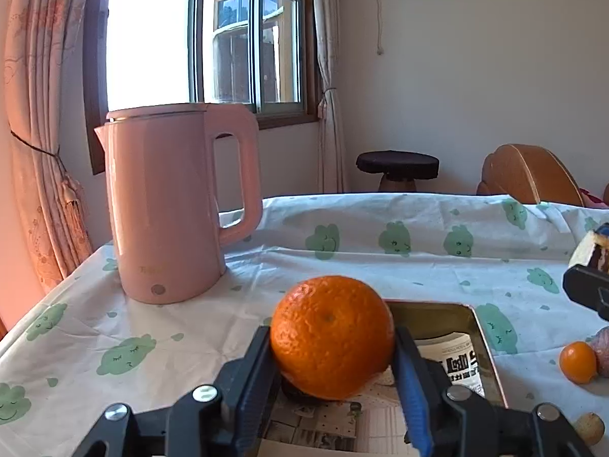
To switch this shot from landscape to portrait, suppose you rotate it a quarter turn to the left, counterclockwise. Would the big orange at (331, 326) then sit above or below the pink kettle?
above

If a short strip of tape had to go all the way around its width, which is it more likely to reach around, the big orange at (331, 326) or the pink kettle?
the big orange

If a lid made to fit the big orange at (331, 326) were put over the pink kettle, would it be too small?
yes

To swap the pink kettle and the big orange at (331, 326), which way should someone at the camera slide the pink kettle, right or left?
right

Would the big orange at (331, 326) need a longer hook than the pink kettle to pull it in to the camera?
no

